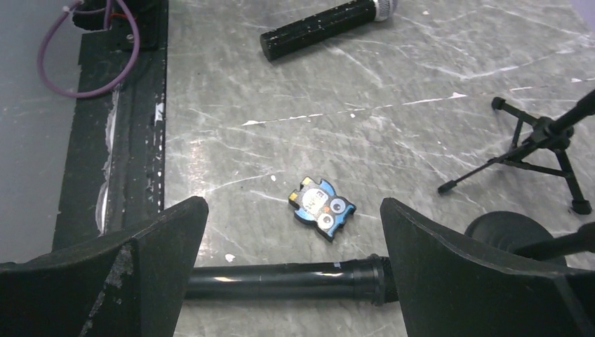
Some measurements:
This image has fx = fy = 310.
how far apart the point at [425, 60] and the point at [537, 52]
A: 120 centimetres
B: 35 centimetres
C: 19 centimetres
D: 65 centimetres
C
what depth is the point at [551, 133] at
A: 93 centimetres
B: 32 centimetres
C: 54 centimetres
B
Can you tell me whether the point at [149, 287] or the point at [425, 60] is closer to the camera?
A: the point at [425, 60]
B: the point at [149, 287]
B
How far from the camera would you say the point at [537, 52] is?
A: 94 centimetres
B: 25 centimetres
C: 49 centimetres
C
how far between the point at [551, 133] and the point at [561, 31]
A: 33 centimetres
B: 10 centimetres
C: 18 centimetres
A
